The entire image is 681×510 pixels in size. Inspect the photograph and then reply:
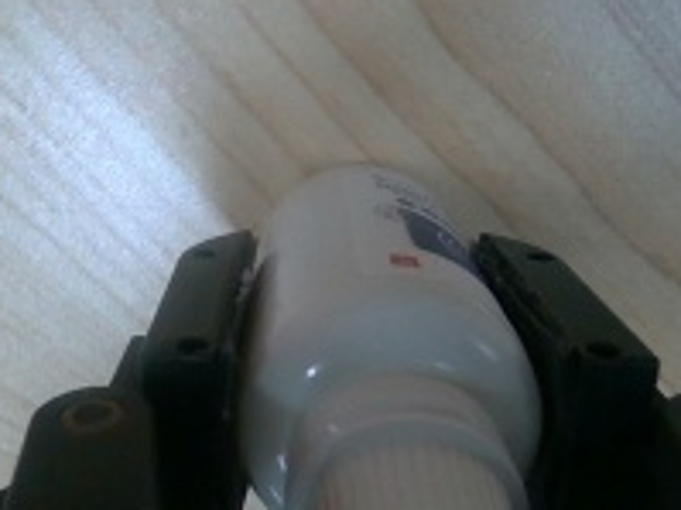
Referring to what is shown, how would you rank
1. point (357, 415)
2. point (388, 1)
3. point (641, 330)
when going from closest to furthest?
point (357, 415), point (388, 1), point (641, 330)

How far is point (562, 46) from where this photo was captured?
0.110 metres

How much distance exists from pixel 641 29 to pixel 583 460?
0.065m

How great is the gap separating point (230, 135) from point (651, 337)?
0.255ft

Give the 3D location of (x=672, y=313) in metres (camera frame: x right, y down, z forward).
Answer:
(0.055, 0.010, 0.127)

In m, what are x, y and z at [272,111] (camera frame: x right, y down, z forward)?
(-0.010, -0.021, 0.111)

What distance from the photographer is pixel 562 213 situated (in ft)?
0.392

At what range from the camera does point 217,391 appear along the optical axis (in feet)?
0.245

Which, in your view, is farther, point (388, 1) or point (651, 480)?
point (388, 1)

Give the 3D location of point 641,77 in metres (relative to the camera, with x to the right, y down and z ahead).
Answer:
(0.044, -0.026, 0.113)

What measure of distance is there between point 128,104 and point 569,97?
0.216ft

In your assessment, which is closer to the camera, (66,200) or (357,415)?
(357,415)

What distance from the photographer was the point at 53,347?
123 mm

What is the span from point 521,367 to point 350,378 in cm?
1.8

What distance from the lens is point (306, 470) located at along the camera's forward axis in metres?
0.068

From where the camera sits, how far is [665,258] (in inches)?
4.86

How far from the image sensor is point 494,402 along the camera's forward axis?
76 millimetres

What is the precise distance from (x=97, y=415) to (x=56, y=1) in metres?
0.064

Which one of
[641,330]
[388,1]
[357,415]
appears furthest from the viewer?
[641,330]

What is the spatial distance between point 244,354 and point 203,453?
0.45 inches

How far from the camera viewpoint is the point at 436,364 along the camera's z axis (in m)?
0.074

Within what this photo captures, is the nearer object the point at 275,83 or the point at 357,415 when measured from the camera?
the point at 357,415

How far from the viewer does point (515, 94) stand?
0.368ft
